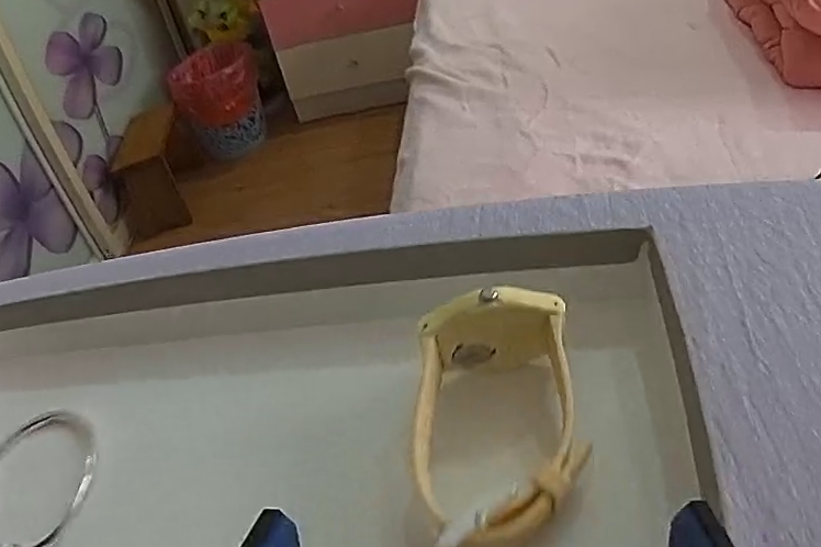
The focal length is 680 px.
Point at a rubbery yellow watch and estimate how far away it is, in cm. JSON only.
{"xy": [490, 331], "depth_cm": 21.1}
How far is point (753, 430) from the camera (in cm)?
20.7
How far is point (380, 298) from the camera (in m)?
0.249
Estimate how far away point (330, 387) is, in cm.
24.1
